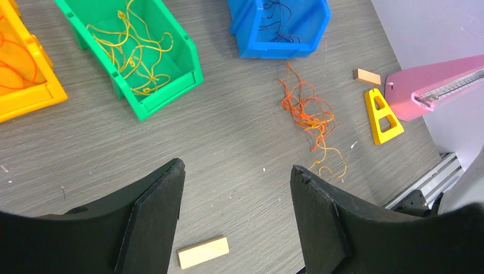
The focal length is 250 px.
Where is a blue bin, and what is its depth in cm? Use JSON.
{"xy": [278, 27], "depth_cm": 52.2}
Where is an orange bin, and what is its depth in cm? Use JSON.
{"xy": [32, 91], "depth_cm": 29.9}
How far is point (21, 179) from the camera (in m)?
0.313
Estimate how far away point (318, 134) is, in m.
0.516
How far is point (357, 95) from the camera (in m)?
0.585
